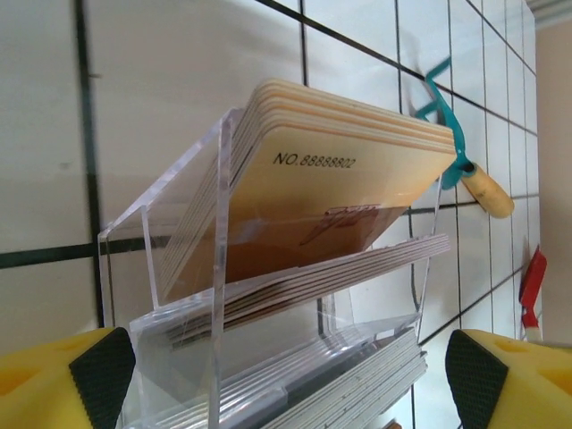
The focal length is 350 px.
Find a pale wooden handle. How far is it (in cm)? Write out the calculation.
Position in the image: (483, 188)
Endpoints: (479, 201), (497, 184)
Size in the image = √((497 − 479)² + (201 − 184)²) = 25 px
Real size ≈ 2.2 cm
Depth = focal length × real size / size in the image = 350 × 2.2 / 25 = 30.8 cm
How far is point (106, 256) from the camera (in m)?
0.107
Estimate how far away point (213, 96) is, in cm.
13.5
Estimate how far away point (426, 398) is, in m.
0.268
